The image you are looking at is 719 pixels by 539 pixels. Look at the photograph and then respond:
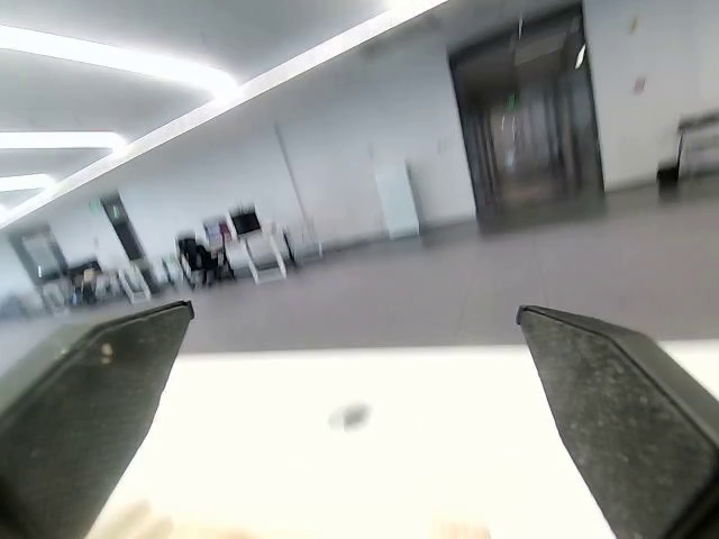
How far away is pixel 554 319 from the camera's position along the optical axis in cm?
7.8

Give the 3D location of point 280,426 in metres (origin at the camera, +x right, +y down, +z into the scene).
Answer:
(-0.095, 0.167, 0.415)

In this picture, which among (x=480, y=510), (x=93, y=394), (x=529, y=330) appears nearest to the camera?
(x=93, y=394)

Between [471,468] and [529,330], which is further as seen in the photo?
[471,468]

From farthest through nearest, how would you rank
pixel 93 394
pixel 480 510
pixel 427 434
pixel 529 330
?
pixel 427 434 → pixel 480 510 → pixel 529 330 → pixel 93 394

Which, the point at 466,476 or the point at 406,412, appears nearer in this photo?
the point at 466,476

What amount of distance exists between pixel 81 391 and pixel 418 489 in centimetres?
28.3

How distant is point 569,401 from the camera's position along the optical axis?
0.240 feet

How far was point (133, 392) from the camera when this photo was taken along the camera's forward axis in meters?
0.071

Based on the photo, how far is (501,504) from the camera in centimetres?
25.0

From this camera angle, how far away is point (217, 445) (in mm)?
410

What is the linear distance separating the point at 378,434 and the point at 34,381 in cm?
34.2

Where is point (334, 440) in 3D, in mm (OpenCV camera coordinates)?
(-25, 161, 362)

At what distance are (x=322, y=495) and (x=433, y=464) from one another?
10.0 centimetres

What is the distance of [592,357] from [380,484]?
277mm

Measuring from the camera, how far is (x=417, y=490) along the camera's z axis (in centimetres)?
28.0

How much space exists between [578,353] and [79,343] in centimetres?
9.4

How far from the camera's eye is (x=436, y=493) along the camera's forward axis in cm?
27.2

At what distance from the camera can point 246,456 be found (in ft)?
1.240

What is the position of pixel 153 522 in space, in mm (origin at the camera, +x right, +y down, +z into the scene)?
(-183, 209, 304)

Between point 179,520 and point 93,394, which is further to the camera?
point 179,520

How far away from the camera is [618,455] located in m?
0.061
